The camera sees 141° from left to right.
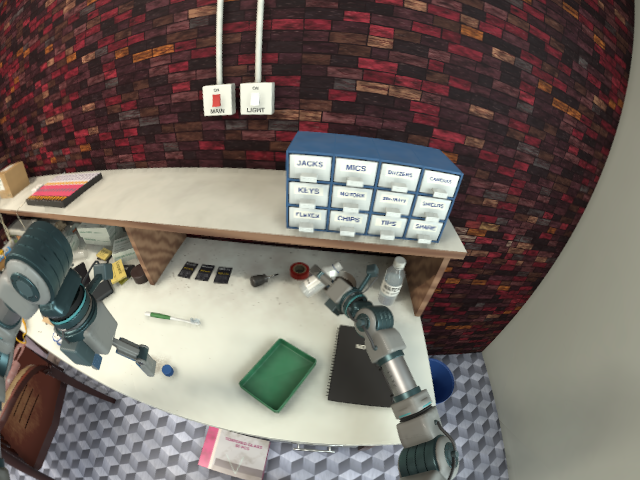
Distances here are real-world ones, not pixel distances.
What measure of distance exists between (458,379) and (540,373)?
0.516 m

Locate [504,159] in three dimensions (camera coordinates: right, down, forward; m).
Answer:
(0.577, -0.252, 0.647)

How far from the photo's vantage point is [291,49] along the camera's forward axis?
0.529 m

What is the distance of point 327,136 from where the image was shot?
1.638 feet

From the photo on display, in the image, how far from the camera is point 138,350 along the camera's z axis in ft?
0.864

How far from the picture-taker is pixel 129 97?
59.0 centimetres

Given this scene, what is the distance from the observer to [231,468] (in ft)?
2.609

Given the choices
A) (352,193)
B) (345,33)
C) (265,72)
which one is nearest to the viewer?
(352,193)

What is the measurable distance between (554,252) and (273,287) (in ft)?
3.962

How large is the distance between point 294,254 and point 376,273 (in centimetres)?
36.1

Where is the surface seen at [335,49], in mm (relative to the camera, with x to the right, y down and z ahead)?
(38, -470, 524)

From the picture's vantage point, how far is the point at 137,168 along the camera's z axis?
749 millimetres

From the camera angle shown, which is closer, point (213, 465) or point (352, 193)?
point (352, 193)

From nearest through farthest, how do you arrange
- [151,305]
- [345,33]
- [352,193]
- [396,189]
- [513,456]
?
1. [396,189]
2. [352,193]
3. [345,33]
4. [151,305]
5. [513,456]

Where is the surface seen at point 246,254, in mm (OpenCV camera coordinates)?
(-252, 50, 871)

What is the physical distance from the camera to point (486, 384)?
118.6 centimetres

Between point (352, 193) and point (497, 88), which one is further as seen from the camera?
point (497, 88)

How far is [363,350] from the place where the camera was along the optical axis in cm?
60.3

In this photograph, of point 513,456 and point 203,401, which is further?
point 513,456

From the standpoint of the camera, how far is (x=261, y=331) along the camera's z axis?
64.1 centimetres

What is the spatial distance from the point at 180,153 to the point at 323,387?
782 millimetres

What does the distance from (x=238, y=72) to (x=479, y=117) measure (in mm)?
673

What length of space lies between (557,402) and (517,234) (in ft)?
2.659
